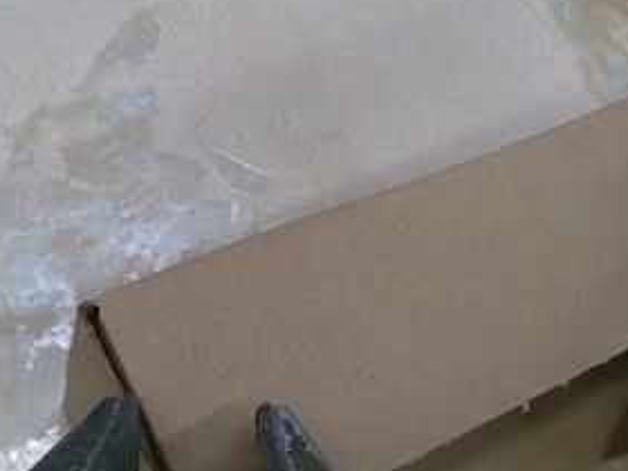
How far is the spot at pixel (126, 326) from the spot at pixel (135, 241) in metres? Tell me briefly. They're about 0.105 meters apart.
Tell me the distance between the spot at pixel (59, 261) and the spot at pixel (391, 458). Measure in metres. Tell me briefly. Estimated: 0.127 meters.
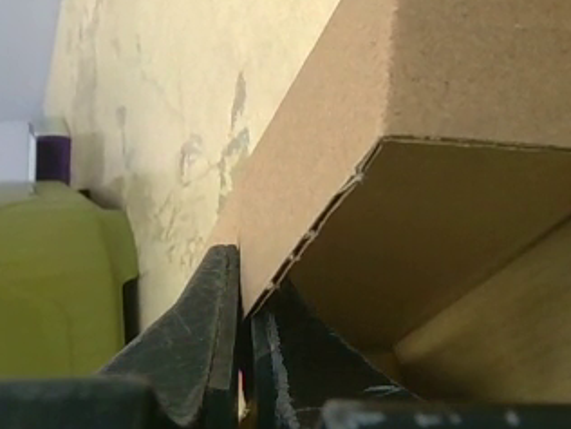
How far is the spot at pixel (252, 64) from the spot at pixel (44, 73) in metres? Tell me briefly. They're about 0.624 meters apart.
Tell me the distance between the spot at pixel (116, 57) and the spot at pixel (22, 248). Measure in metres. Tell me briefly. Estimated: 0.175 meters.
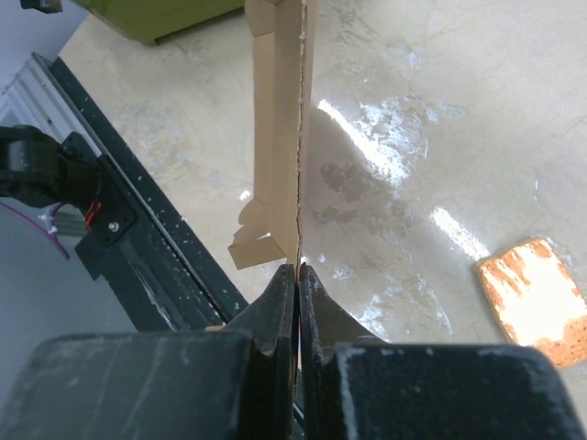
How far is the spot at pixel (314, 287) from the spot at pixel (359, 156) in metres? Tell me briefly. They're about 0.334 meters apart.
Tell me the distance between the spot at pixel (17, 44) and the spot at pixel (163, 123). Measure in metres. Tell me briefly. Estimated: 0.335 meters.
